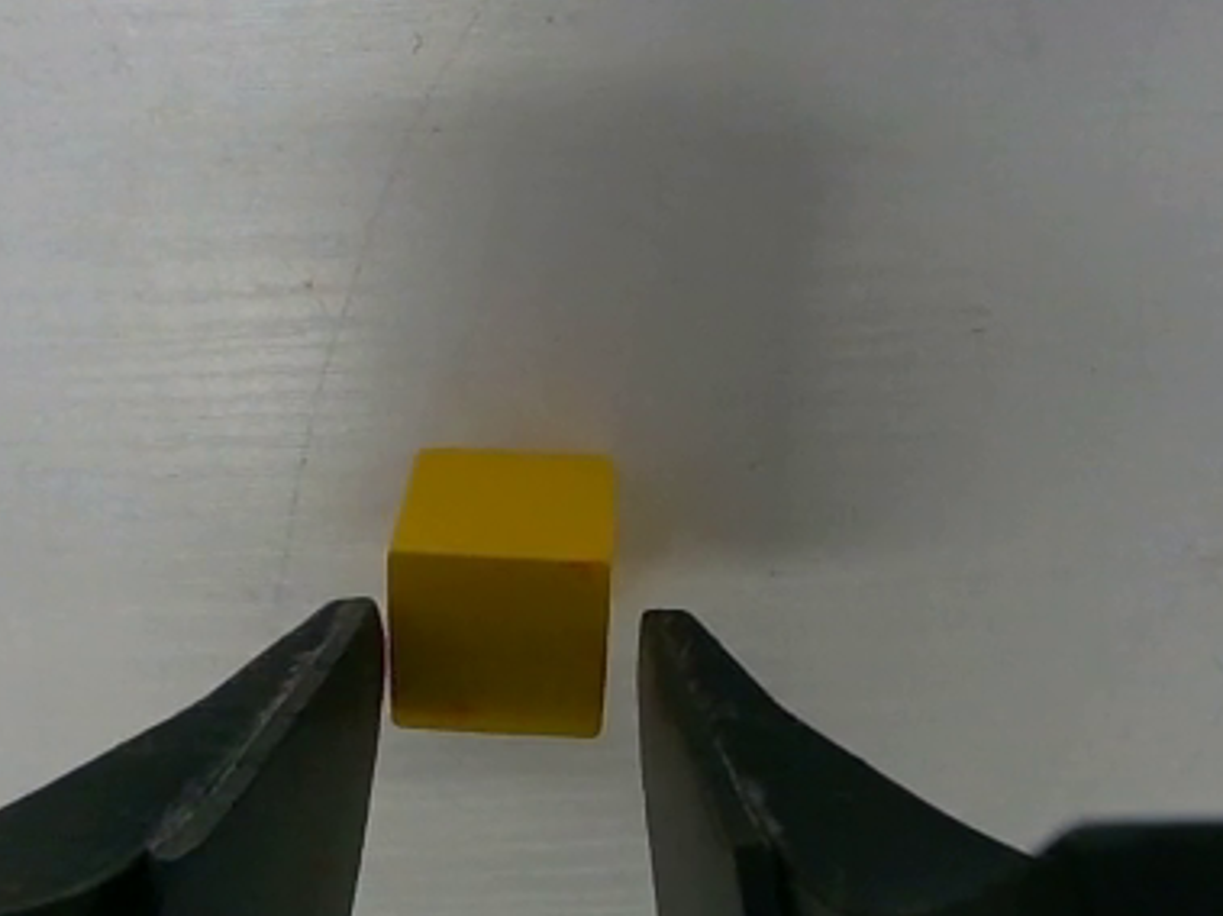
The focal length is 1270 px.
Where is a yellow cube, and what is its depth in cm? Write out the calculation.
Pixel: (508, 533)
Edges: (492, 729), (506, 452)
Span in the image = sqrt((506 - 492)^2 + (729 - 452)^2) = 277 px
True span ≈ 3.3 cm
Distance from the camera = focal length * true span / span in the image = 1270 * 3.3 / 277 = 15.1 cm
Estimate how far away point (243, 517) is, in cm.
16.4
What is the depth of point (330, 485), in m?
0.16
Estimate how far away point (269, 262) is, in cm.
14.7
